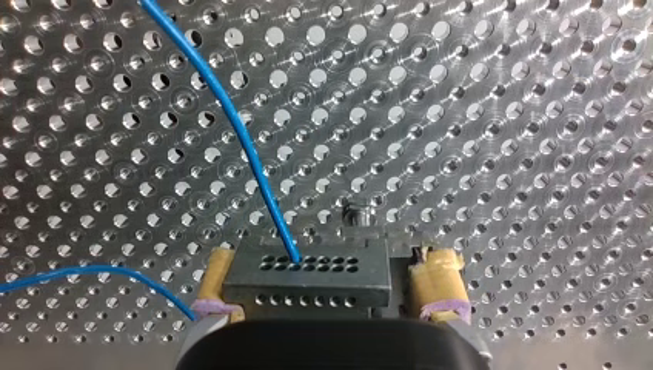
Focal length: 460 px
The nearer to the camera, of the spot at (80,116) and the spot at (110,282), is the spot at (80,116).
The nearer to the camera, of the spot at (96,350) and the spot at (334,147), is the spot at (334,147).
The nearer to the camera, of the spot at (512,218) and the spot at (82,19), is the spot at (82,19).
